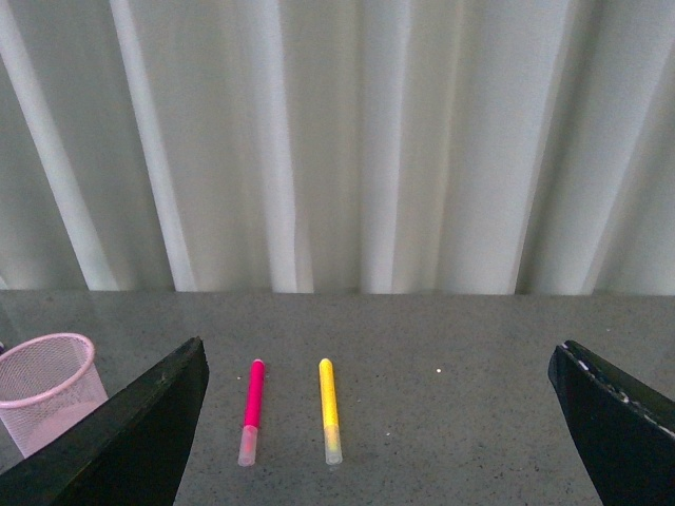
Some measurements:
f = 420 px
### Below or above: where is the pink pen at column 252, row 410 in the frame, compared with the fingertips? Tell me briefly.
In the frame, the pink pen at column 252, row 410 is below the fingertips.

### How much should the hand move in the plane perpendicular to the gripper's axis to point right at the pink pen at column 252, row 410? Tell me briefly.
It needs 97 mm to the left and 284 mm down.

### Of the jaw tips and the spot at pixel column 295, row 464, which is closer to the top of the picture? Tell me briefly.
The jaw tips are closer to the top edge than the spot at pixel column 295, row 464.

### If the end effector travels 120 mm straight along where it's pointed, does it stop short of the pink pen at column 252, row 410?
yes

